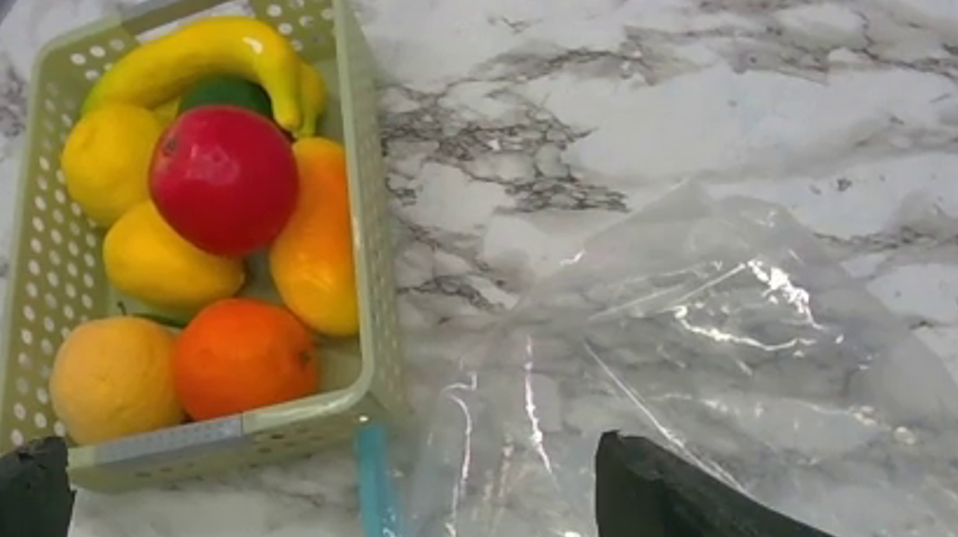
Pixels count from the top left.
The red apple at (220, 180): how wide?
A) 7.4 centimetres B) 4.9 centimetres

A) 7.4 centimetres

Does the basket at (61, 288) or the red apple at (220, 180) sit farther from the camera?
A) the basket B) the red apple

A) the basket

